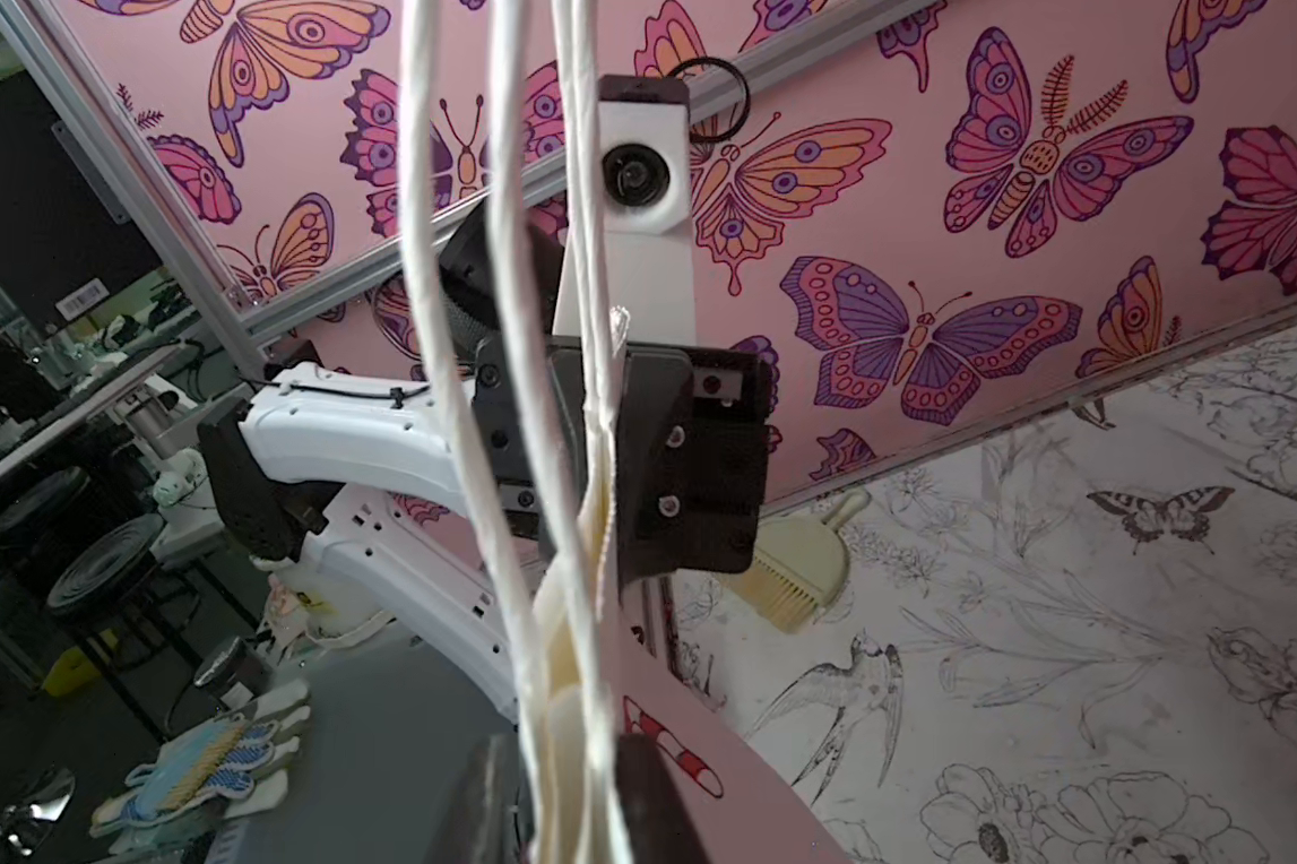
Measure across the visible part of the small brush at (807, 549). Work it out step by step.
Real size ~ 14.4 cm
Opposite edges: (757, 613), (849, 496)
Size in the image = sqrt((849 - 757)**2 + (613 - 496)**2) = 149 px
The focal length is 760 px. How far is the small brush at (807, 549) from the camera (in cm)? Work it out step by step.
Depth = focal length * real size / size in the image = 760 * 14.4 / 149 = 73.4 cm
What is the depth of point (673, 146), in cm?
22.5
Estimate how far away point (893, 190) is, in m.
0.709
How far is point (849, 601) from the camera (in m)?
0.658
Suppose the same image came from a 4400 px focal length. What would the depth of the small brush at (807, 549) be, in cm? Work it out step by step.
Depth = focal length * real size / size in the image = 4400 * 14.4 / 149 = 425.2 cm
